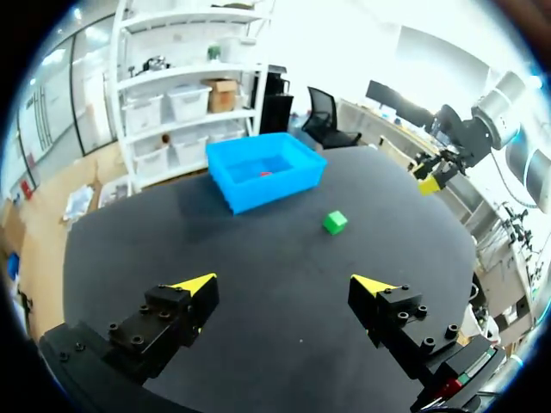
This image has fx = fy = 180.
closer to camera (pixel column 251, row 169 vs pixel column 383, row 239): pixel column 383, row 239
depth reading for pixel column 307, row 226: 345 millimeters
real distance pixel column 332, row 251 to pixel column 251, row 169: 273 millimeters
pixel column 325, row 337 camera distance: 203 millimeters
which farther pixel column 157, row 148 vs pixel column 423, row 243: pixel column 157, row 148
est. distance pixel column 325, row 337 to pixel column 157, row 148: 1507 millimeters
